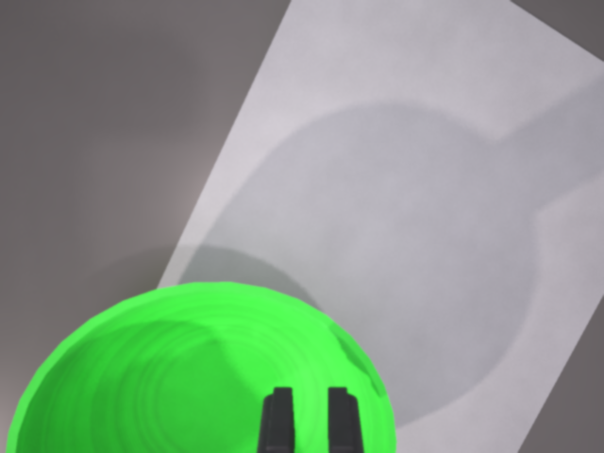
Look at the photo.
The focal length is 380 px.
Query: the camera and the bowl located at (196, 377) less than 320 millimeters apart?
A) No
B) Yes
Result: B) Yes
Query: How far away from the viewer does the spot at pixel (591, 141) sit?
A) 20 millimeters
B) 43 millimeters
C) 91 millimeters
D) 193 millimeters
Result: D) 193 millimeters
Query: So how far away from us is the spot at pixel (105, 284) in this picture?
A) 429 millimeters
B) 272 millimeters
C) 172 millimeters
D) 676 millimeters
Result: C) 172 millimeters
